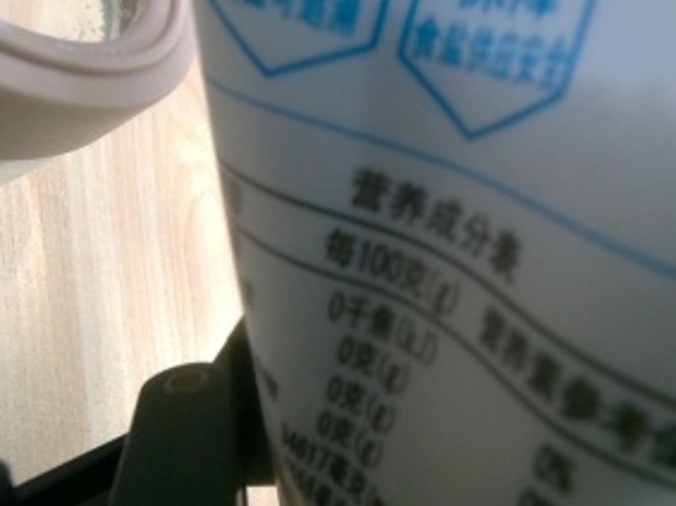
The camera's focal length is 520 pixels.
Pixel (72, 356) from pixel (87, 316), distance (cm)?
around 1.3 cm

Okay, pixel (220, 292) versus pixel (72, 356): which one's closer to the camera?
pixel (72, 356)

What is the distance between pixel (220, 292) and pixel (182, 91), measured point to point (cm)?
around 9.1 cm

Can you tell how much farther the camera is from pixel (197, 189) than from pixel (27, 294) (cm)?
around 7.4 cm

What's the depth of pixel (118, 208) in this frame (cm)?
around 18.6 cm

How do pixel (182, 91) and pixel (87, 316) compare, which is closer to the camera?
pixel (87, 316)

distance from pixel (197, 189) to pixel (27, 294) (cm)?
around 8.6 cm

